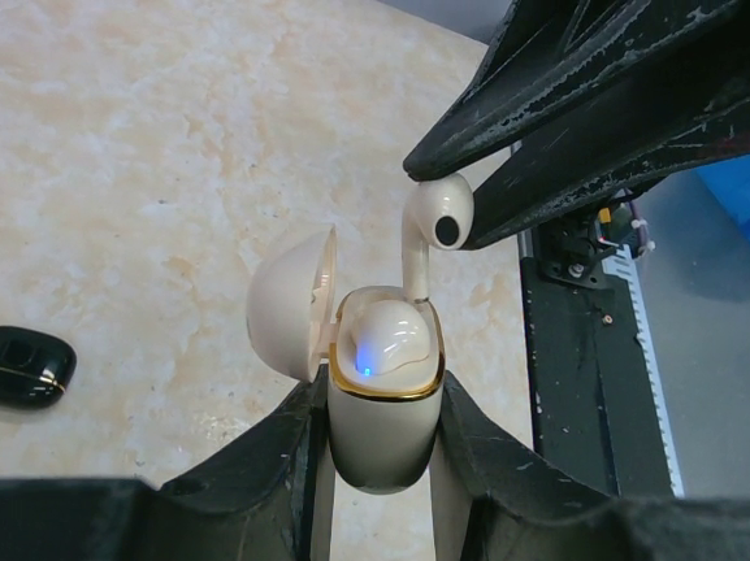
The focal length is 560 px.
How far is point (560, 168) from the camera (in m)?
0.118
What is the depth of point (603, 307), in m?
0.510
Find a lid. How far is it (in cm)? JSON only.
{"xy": [289, 301], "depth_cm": 10.4}
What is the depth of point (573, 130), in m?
0.124
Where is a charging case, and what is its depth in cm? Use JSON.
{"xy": [385, 405], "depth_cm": 9.9}
